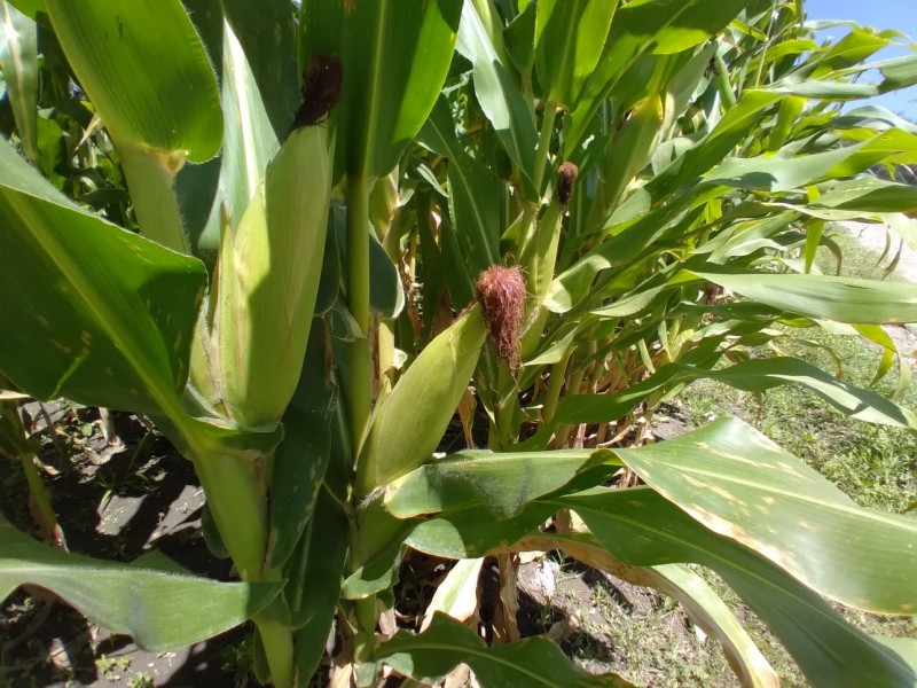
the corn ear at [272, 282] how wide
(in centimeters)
Roughly 7.4 cm
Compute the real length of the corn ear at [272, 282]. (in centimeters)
Roughly 23.0 cm
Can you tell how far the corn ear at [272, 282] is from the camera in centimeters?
Roughly 49.2 cm
